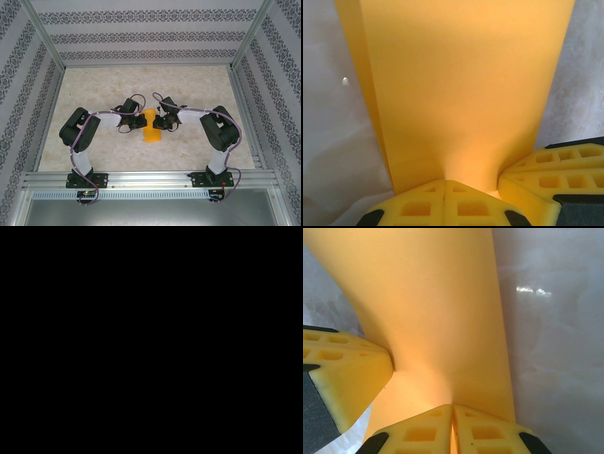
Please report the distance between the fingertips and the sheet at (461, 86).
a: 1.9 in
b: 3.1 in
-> a
